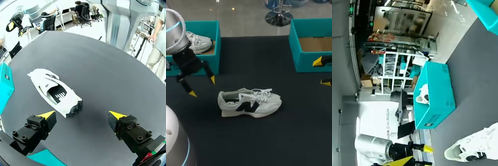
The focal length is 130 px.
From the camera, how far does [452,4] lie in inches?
117.22

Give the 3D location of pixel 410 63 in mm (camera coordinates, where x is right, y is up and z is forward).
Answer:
(-174, 630, 4240)

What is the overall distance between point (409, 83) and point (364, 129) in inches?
100.37

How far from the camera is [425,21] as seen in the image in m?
5.21

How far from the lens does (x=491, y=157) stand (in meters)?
0.26

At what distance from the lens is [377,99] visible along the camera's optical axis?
5.27m

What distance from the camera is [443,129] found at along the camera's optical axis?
29.04 inches

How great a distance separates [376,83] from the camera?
509.6 centimetres

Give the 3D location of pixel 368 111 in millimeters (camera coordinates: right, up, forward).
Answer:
(-2004, -1024, 5045)

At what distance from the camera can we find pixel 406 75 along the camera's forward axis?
4.54 meters

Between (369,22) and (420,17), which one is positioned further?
(420,17)

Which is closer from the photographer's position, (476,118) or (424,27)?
(476,118)

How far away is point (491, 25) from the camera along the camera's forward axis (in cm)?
25.4

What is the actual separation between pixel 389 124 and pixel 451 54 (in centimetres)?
449.3

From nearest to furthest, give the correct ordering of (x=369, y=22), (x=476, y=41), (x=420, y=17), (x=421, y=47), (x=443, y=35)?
(x=476, y=41), (x=443, y=35), (x=421, y=47), (x=369, y=22), (x=420, y=17)

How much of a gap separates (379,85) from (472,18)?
4373mm

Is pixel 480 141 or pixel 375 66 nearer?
pixel 480 141

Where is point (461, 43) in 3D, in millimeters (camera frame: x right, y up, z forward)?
(229, 220, 641)

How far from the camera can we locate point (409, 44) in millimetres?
3462

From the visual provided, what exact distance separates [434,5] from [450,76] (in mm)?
5271

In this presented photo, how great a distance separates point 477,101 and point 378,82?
4.95m

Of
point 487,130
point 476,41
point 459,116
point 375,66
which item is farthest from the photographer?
point 375,66

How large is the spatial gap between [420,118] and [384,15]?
5.36 metres
